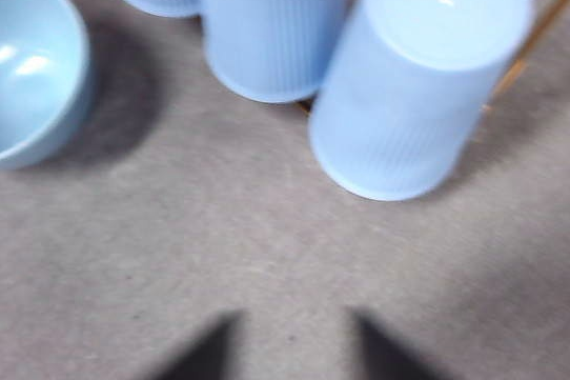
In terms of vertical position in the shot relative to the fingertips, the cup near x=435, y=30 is further up.
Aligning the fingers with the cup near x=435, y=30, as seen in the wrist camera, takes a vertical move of 7.1 cm up.
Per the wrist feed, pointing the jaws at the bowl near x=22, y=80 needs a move up.
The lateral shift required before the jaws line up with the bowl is 18.1 cm left.
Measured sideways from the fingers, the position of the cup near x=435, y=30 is 4.7 cm right.
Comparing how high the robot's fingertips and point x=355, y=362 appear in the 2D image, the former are higher.
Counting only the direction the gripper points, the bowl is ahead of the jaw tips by 22.4 cm.
